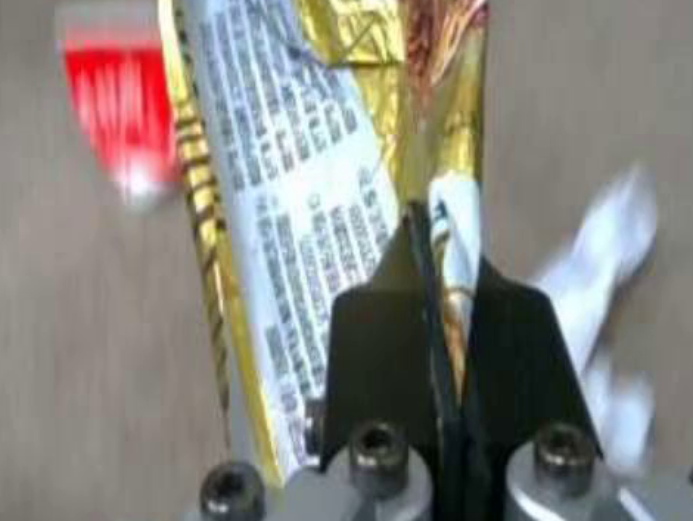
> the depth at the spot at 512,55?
Close to 20.7in.
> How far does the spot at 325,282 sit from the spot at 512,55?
That's roughly 16.3in.
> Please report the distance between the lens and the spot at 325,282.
The spot at 325,282 sits about 5.9in away.
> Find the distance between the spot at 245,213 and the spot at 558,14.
Close to 17.6in.
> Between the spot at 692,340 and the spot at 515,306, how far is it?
roughly 11.7in
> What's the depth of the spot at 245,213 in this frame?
Looks like 6.2in.
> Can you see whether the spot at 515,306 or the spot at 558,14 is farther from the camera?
Looks like the spot at 558,14.
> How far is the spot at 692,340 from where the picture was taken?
It's roughly 14.7in from the lens.
